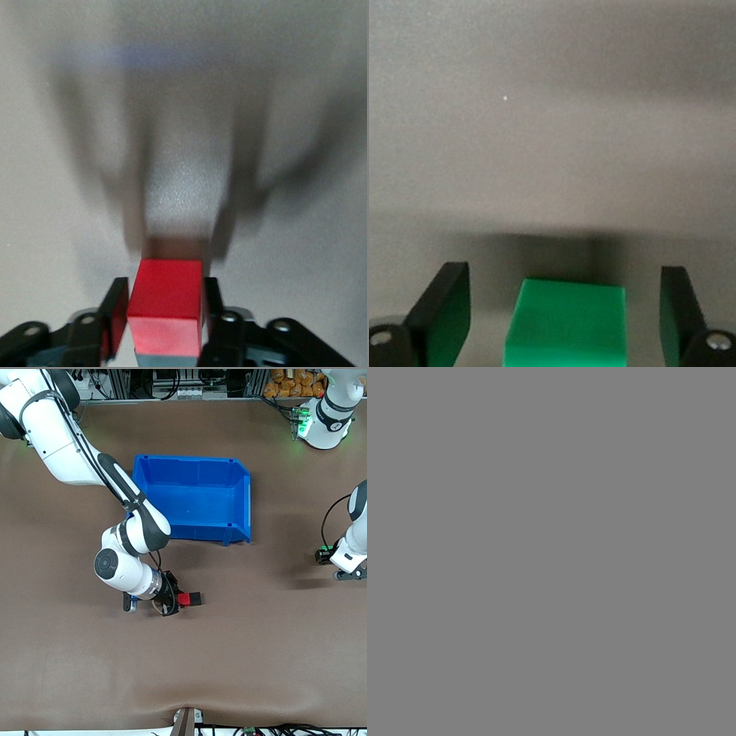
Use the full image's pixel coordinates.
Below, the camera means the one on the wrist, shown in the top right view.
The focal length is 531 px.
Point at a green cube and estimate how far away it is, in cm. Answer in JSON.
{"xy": [563, 355], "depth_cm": 14.0}
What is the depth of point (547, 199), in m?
0.17
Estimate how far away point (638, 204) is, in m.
0.17
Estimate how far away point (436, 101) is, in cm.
16.1
